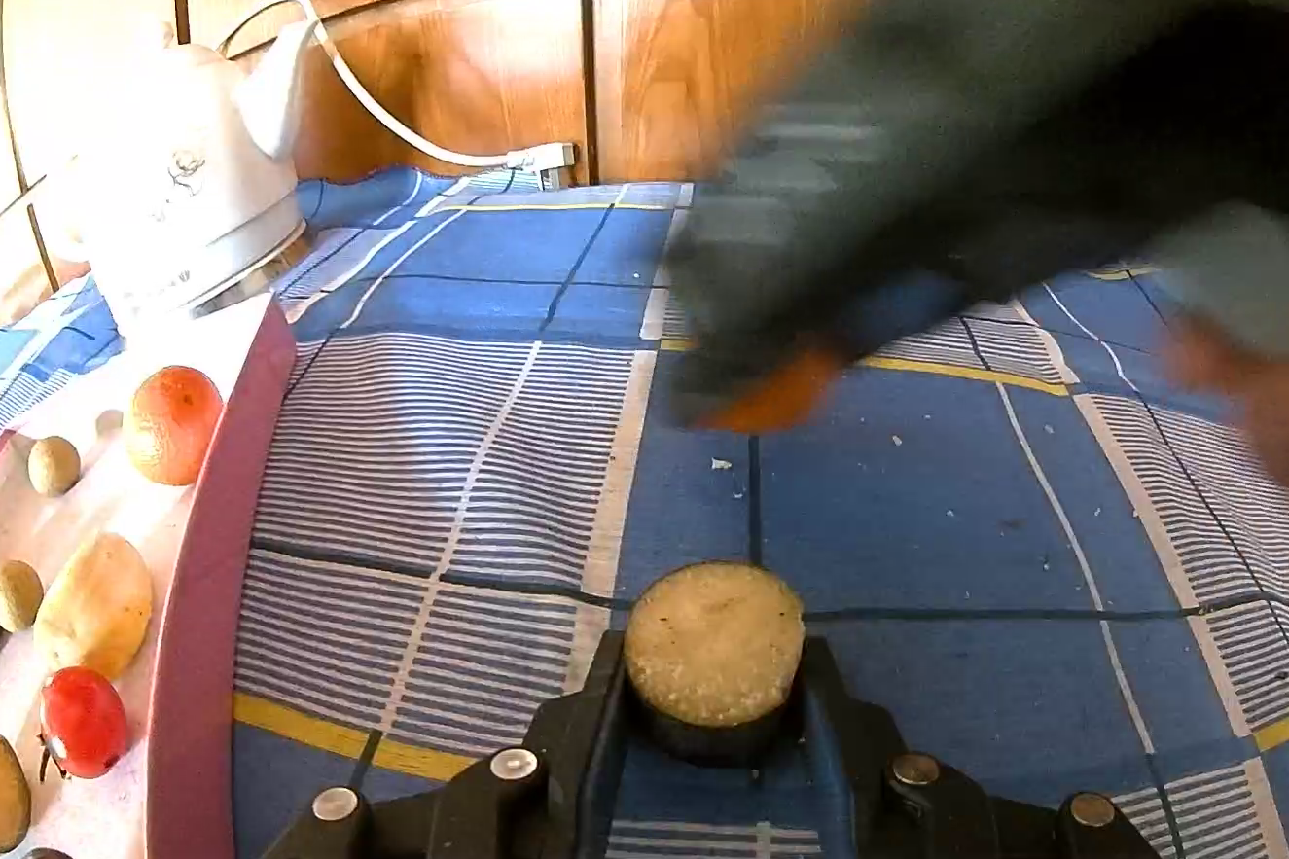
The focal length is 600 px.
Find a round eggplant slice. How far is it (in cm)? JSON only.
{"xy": [713, 647], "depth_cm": 10.3}
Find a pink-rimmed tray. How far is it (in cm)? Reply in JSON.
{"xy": [200, 598], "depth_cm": 9.7}
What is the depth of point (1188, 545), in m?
0.15
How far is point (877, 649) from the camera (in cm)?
12.9
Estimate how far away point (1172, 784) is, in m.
0.10
